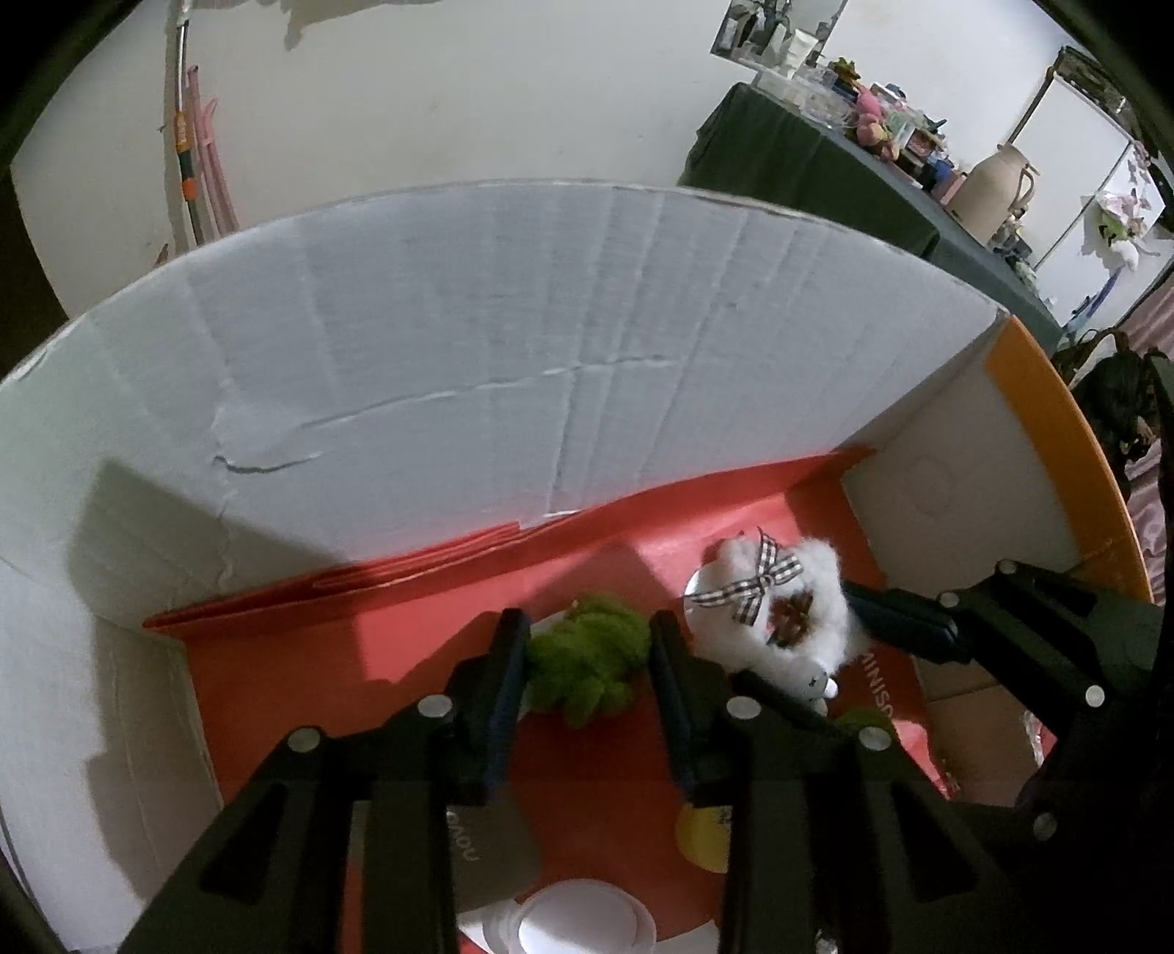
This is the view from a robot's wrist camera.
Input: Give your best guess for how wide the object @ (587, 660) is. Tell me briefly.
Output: The real width of the object @ (587, 660) is roughly 2.9 centimetres.
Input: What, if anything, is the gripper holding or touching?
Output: A fuzzy green object is between the gripper's two fingertips.
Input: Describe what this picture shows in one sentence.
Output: Black gripper fingers reach into an open box with pale sides and a red bottom holding a few small items, in a room with a table covered in a dark cloth.
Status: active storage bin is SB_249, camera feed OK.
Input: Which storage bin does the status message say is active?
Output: SB_249
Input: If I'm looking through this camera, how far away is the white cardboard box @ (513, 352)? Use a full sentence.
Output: From the lens, the white cardboard box @ (513, 352) is about 6.6 centimetres away.
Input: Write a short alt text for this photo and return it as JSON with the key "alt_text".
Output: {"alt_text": "A black gripper reaching into an open cardboard box with a red bottom, with a fuzzy green item between its fingers and a cluttered table in the background"}
